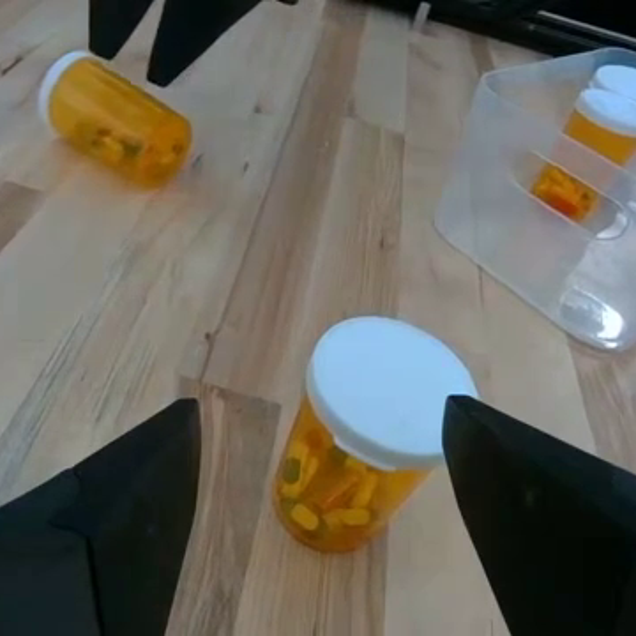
- Planning a pinch grasp on the pill bottle at pixel (387,371): how wide is it, in centimetres?
- ~3.8cm.
- How much does the pill bottle at pixel (387,371) measure along its longest side, in centimetres?
- ~7.8cm.
- Compare the depth of the pill bottle at pixel (387,371) and the cap at pixel (622,80). Which is farther?
- The cap.
